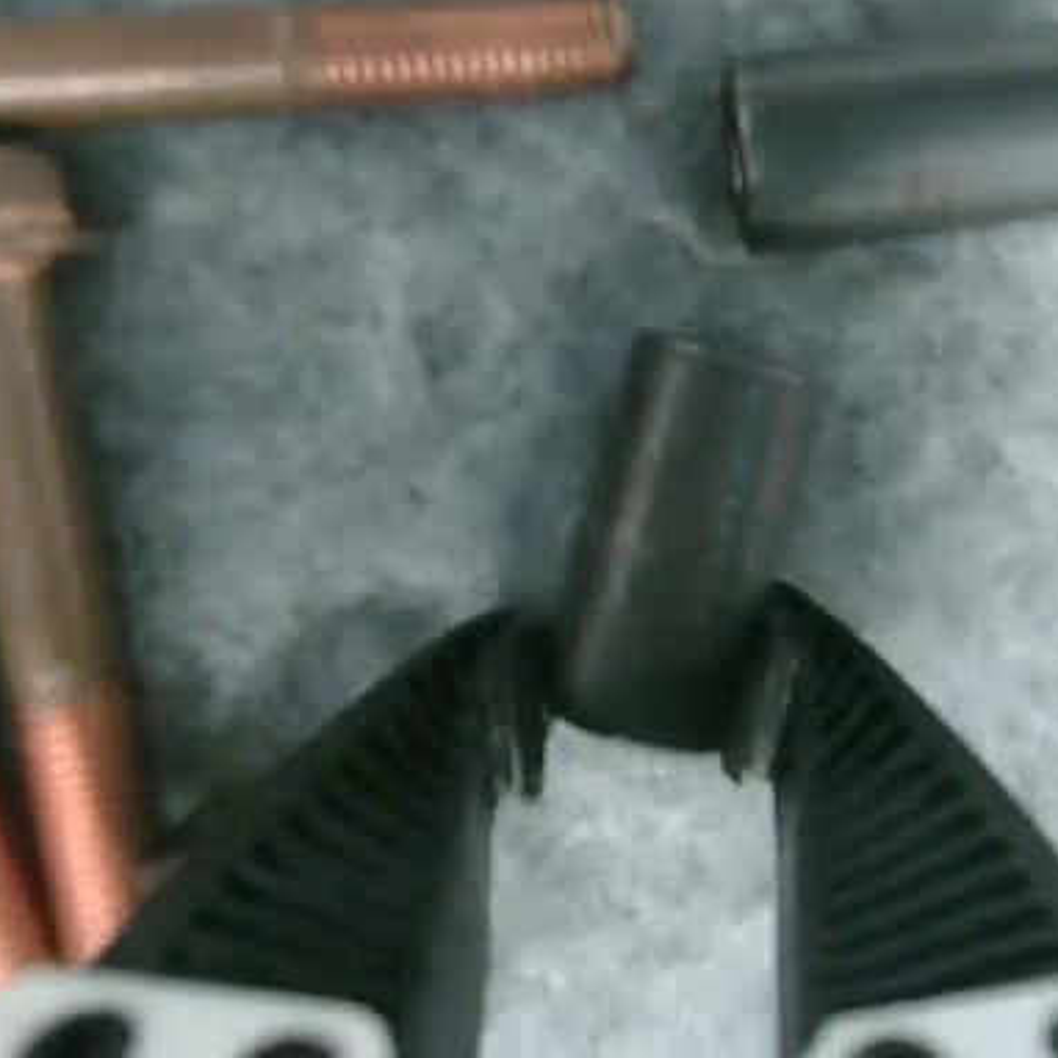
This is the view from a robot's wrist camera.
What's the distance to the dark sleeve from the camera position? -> approximately 4.3 in
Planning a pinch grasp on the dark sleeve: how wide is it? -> approximately 0.7 in
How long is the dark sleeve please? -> approximately 1.4 in
